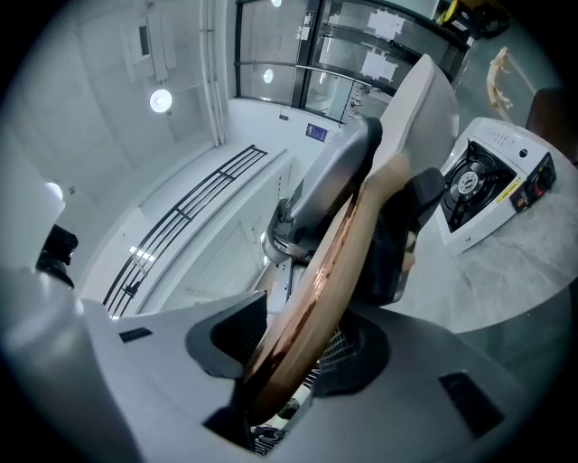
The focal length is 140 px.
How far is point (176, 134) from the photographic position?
2.61m

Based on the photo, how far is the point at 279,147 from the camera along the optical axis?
9.889ft

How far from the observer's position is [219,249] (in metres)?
2.62

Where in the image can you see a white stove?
(492, 194)

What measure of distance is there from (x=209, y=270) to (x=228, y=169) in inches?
88.93

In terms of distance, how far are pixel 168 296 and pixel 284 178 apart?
3585 mm

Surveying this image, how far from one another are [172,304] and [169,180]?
2737 millimetres

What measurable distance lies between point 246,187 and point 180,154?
2437mm

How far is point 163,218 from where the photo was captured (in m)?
2.04

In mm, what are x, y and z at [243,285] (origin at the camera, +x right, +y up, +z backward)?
(-1804, -2304, -5047)

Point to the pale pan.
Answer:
(416, 95)

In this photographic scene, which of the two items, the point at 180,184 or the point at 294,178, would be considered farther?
the point at 294,178

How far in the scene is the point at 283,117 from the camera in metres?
2.36

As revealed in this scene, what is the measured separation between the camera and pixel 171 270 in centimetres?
164.9

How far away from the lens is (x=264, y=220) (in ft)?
13.12

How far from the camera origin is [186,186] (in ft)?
8.19

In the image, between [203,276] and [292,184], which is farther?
[292,184]

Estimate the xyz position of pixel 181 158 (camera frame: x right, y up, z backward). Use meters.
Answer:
(-2.770, 1.786, -2.784)

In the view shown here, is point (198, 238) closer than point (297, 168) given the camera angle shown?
Yes

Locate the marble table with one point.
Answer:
(515,280)
